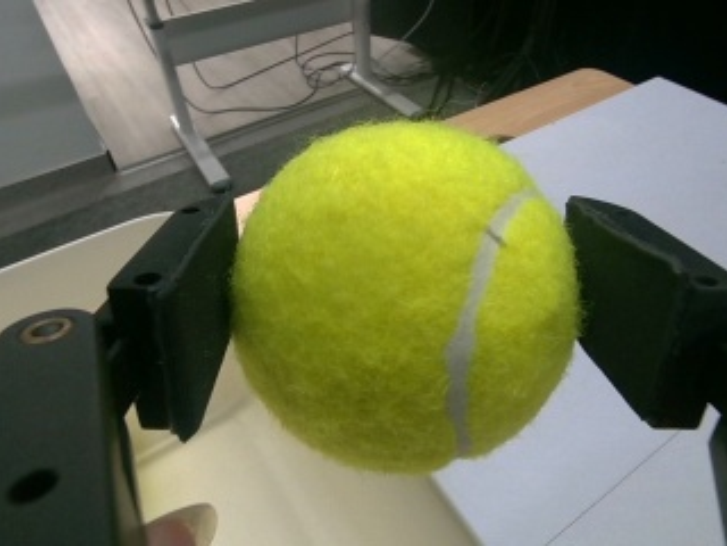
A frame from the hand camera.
the ball at pixel [387, 283] vs the bin at pixel [3, 308] nearer camera: ball
direct distance the ball at pixel [387, 283]–the bin at pixel [3, 308] (centimeters): 20.4
lens-to-spot at [712, 419] distance (centimeters): 30.2
